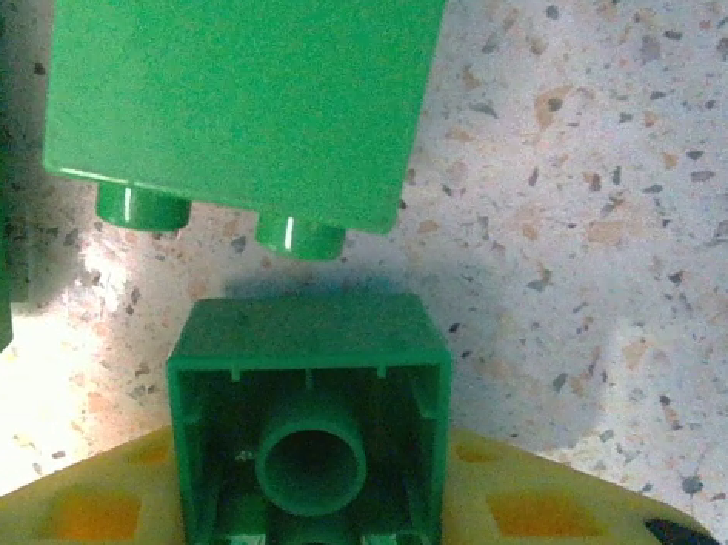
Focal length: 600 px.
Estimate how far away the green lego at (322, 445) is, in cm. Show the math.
True size ≈ 3.1 cm
Edge pixels: (176, 445), (445, 445)
Size in pixels = 445 - 176 = 269 px
Depth = focal length · true size / size in pixels = 600 · 3.1 / 269 = 6.9 cm
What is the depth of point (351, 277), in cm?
8.8
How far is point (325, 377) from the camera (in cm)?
7.8
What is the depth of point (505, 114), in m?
0.082
